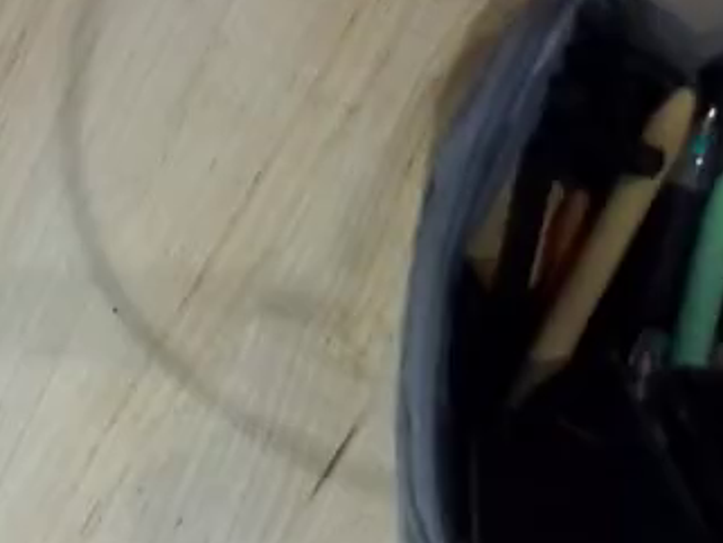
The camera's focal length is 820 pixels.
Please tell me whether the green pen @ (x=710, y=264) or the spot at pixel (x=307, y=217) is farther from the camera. spot at pixel (x=307, y=217)
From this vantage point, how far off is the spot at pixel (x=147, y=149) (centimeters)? 25.5
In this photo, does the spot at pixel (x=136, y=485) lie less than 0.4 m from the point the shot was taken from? yes
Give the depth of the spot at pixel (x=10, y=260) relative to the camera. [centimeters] 26.9
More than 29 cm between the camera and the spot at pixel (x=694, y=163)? no
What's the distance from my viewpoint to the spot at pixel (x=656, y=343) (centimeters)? 21.1
